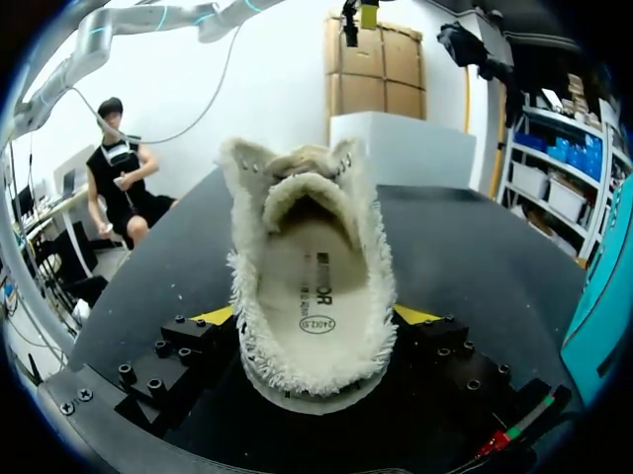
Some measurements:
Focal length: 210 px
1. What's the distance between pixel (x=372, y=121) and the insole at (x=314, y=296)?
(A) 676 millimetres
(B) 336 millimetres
B
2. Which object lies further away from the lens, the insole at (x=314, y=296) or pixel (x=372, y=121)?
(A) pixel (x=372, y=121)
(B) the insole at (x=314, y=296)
A
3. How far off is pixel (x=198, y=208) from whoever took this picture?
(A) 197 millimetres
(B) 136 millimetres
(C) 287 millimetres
C
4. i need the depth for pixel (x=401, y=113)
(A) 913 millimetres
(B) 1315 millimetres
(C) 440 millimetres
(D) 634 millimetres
B
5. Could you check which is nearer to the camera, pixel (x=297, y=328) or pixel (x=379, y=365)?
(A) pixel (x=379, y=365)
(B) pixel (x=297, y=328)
A
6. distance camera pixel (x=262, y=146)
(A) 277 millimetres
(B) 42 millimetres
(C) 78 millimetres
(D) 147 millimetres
D
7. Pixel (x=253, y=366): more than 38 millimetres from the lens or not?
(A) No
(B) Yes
B
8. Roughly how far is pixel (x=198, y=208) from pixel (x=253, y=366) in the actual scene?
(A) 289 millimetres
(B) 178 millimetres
A
